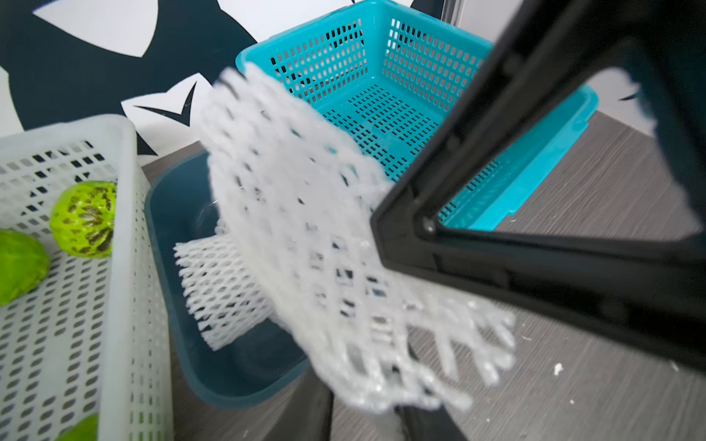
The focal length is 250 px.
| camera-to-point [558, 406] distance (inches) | 8.2 |
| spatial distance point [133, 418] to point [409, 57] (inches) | 18.7 |
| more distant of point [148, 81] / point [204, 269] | point [148, 81] |
